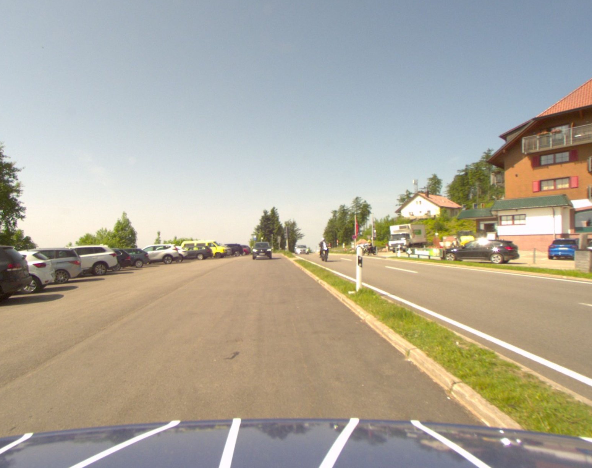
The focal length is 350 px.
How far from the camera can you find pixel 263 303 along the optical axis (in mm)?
9356

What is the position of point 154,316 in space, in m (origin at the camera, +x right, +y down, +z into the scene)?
(-3.25, 1.88, 7.36)

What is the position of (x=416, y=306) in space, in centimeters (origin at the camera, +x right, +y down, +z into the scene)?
(269, 174, 882)

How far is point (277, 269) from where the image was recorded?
20.0 m

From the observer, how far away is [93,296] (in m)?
10.3

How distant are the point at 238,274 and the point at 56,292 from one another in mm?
8239

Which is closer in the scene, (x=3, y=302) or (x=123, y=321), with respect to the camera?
(x=123, y=321)

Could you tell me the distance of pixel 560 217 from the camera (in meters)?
43.3

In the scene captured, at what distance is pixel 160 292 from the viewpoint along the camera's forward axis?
1098cm

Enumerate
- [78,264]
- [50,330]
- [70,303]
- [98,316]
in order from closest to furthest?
[50,330] → [98,316] → [70,303] → [78,264]

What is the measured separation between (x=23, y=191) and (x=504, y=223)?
162 ft

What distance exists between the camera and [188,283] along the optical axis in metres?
13.3

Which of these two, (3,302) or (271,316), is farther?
(3,302)

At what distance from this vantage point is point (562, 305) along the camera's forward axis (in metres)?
9.30

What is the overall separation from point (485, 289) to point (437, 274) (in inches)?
205

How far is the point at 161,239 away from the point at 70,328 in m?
39.5

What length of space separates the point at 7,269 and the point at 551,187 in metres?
52.1

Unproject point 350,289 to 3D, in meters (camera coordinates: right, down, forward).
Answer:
(1.47, 1.69, 10.88)

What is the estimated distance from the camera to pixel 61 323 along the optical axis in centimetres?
666

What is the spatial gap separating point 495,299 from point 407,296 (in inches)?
82.4

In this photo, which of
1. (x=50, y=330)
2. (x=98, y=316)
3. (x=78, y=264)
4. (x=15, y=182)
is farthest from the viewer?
(x=15, y=182)

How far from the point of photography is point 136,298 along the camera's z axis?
9782mm

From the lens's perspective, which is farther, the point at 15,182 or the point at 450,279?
the point at 15,182
